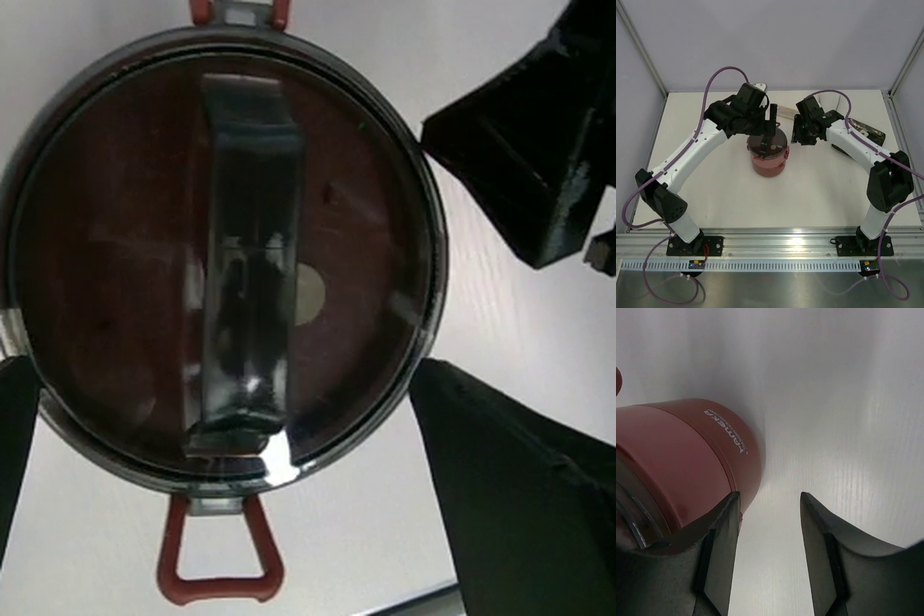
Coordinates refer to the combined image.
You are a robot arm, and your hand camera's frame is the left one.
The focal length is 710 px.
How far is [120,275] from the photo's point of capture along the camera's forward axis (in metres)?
0.206

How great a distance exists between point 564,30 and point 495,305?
26.7 centimetres

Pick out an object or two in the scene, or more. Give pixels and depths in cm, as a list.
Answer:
- lunch box [113, 262]: 20.5 cm

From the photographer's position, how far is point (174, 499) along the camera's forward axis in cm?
22.2

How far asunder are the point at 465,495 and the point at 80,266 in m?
0.130

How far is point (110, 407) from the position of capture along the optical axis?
0.696 feet

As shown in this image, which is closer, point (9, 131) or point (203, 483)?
point (203, 483)

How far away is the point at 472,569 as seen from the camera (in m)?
0.124

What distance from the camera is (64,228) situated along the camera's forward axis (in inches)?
7.87

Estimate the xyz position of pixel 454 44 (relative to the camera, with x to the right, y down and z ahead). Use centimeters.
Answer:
(8.3, -15.0, 40.4)

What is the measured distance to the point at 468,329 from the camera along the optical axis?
440 millimetres

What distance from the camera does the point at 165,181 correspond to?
0.204m

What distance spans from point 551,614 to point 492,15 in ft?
1.252

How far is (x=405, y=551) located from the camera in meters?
0.459

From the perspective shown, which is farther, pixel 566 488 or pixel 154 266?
pixel 154 266

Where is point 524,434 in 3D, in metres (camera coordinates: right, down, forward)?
(0.031, 0.018, 0.106)

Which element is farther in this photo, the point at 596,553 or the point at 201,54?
the point at 201,54

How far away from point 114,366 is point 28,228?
0.158 ft
